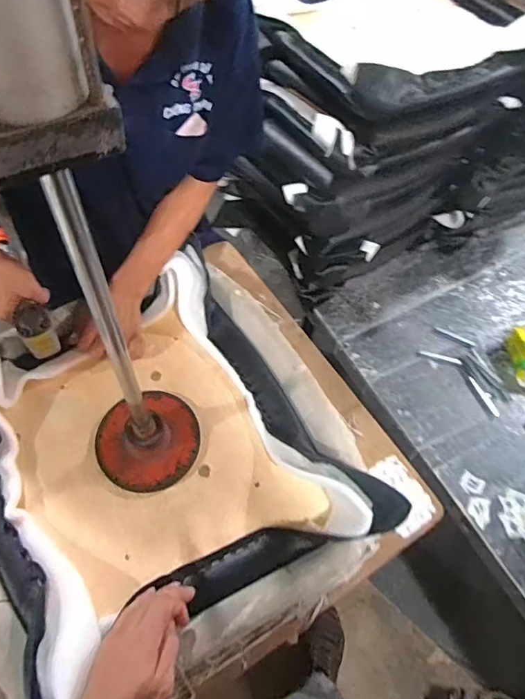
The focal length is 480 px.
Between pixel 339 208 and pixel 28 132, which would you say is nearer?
pixel 28 132

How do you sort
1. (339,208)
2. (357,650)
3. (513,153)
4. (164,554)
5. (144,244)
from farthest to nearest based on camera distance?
(357,650)
(513,153)
(339,208)
(144,244)
(164,554)

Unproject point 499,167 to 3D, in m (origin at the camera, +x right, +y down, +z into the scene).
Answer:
(0.595, -0.460, 1.206)

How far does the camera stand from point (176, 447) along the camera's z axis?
0.685 m

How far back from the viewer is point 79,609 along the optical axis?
56.8 cm

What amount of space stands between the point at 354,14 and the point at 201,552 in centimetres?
109.0

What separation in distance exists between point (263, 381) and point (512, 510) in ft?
2.152

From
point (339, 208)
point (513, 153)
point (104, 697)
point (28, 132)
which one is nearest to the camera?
point (28, 132)

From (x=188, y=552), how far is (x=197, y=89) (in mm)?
595

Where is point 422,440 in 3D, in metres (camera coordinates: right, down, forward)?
(0.353, 0.200, 1.095)

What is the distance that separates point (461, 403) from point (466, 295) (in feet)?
1.078

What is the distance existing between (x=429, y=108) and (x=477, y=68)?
0.413ft

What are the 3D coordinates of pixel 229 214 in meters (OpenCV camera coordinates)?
(-0.103, -0.416, 1.443)

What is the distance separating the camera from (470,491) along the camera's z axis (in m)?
1.055

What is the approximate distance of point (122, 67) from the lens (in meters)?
0.516

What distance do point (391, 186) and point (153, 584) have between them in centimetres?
89.8

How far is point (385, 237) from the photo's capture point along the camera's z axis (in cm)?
122.0

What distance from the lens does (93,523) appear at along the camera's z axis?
2.089 feet

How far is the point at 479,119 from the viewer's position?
1045mm

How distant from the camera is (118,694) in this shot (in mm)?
475

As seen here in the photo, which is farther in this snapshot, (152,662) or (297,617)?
(297,617)

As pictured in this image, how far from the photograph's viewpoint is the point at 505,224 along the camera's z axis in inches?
57.82

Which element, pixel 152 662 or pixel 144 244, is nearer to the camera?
pixel 152 662
